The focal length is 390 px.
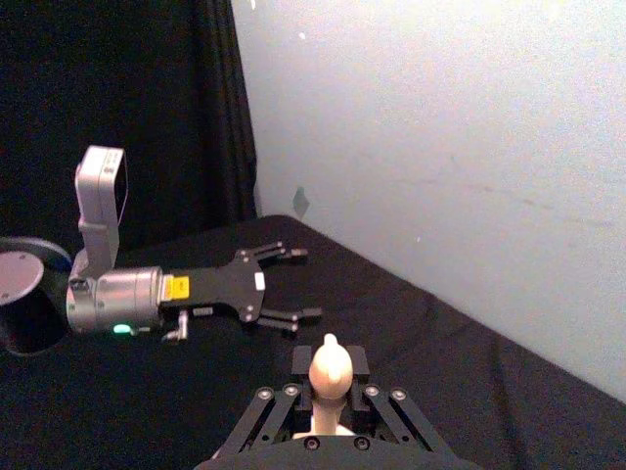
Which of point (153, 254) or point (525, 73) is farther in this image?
point (153, 254)

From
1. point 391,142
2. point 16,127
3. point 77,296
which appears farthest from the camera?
point 16,127

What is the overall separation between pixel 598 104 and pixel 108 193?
0.409 metres

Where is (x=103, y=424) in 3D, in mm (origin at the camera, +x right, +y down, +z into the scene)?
(-209, 191, 385)

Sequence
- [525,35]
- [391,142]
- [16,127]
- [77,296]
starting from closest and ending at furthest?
[77,296] < [525,35] < [391,142] < [16,127]

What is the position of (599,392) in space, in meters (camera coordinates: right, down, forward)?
(0.296, 0.161, 0.392)

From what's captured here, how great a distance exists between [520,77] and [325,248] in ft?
1.434

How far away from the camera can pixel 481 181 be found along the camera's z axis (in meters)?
0.461

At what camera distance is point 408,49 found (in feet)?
1.632

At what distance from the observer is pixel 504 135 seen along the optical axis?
422mm

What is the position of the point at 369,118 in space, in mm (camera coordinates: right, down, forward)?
(91, -180, 595)

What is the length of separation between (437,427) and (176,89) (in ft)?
2.773

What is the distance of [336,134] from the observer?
0.673 meters

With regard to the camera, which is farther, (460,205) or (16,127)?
(16,127)

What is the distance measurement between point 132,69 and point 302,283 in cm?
60.1

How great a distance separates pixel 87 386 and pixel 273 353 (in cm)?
21.3

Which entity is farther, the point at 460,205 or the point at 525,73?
the point at 460,205

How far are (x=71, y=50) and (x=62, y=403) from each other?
67.8cm

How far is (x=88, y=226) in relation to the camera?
268mm

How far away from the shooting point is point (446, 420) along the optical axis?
0.372 meters

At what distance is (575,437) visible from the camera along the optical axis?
0.348 meters

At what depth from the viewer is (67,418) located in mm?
392

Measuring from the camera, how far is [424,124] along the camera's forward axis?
0.510 m
